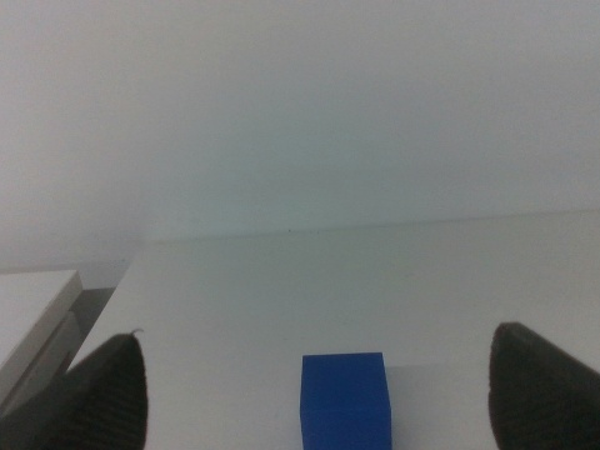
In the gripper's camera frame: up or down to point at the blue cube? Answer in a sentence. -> Shift down, then it points at the blue cube.
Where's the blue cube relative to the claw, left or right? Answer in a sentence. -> For the blue cube, it's right.
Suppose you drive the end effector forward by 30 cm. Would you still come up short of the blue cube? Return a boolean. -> false
